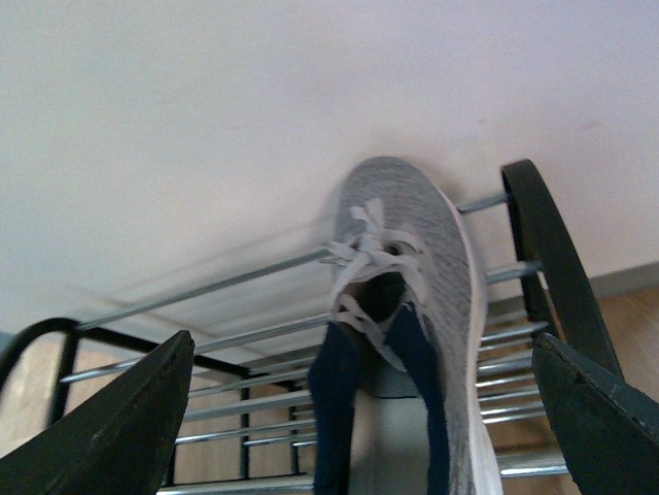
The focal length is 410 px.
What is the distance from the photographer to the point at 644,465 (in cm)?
6.9

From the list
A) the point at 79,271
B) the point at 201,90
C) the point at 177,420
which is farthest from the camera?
the point at 79,271

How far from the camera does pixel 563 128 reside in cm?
31.8

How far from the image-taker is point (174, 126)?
0.918 ft

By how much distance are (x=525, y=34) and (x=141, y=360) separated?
0.273 m

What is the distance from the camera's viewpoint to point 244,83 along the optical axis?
255mm

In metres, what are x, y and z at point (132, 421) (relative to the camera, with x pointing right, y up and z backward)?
(-0.035, -0.030, -0.072)

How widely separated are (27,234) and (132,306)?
172mm

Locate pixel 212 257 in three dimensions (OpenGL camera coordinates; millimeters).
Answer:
(-123, -5, -429)

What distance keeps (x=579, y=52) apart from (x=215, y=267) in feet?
1.219

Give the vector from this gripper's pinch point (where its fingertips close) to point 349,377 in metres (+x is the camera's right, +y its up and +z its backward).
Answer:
(0.001, -0.036, -0.090)

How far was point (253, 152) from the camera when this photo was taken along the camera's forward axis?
306 millimetres

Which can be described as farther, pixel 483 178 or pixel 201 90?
pixel 483 178

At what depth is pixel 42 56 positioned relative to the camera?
0.757ft

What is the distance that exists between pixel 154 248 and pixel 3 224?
12.5 cm

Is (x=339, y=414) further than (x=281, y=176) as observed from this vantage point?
No

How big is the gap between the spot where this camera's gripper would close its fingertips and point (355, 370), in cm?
9.8

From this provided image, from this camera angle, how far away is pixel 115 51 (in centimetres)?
23.1

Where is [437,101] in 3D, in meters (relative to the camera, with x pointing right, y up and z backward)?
(0.074, 0.104, -0.282)

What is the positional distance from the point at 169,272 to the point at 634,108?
454 mm

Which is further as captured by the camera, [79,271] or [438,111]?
[79,271]

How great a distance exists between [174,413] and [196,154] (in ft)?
0.820

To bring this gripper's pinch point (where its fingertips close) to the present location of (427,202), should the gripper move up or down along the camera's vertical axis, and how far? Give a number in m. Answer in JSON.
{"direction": "up", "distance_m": 0.054}

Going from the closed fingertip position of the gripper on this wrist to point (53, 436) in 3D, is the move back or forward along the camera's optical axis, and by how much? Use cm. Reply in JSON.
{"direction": "back", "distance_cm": 3.7}

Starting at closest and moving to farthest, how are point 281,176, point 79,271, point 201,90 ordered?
1. point 201,90
2. point 281,176
3. point 79,271

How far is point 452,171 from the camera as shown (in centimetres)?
34.4

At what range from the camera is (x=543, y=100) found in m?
0.292
